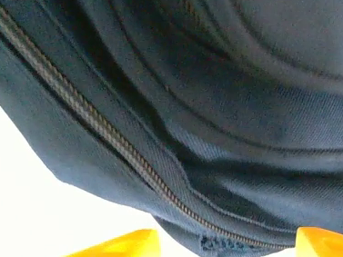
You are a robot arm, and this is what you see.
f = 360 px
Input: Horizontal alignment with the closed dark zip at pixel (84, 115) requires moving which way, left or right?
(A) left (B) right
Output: (A)
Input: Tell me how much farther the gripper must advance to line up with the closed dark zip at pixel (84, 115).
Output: 0.5 inches
